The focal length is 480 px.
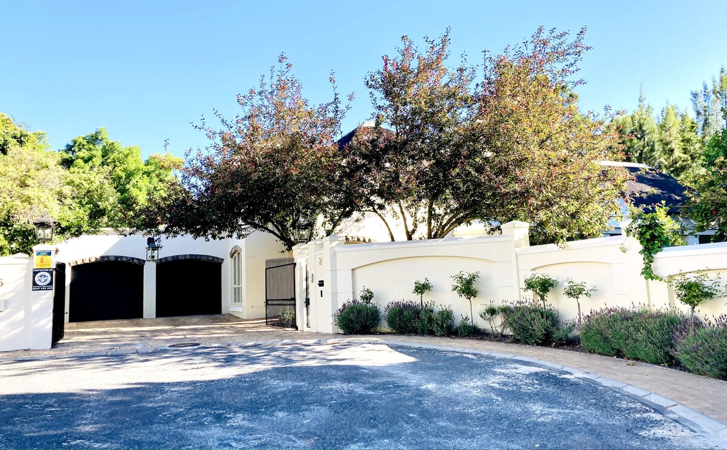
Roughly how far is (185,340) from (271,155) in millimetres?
5339

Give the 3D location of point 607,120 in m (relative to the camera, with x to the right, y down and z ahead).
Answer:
(6.80, -2.90, 13.40)

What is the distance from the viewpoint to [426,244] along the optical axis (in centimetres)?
1230

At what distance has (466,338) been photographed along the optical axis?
1103cm

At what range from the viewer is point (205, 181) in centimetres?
1430

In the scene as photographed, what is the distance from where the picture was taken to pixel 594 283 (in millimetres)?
9531

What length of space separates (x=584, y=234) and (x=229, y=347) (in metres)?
9.05

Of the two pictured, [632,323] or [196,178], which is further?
[196,178]

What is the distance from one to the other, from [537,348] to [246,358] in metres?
5.62

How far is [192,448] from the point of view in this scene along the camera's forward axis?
4.22m

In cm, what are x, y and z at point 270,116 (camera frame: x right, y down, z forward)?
(-280, -326, 1448)

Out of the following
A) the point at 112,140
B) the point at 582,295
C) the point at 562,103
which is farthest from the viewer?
the point at 112,140

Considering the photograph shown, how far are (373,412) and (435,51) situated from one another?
971cm

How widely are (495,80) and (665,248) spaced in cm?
575

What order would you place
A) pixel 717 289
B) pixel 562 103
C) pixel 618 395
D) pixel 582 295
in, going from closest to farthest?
pixel 618 395 → pixel 717 289 → pixel 582 295 → pixel 562 103

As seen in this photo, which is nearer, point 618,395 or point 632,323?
point 618,395

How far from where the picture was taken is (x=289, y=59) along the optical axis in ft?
49.0

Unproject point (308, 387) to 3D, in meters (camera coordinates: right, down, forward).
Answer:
(-0.75, 2.20, 6.54)

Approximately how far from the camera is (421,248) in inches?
484

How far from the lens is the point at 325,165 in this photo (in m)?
12.6

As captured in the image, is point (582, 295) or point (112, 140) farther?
point (112, 140)

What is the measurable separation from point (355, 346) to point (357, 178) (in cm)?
420

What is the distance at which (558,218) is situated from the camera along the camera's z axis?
1103cm
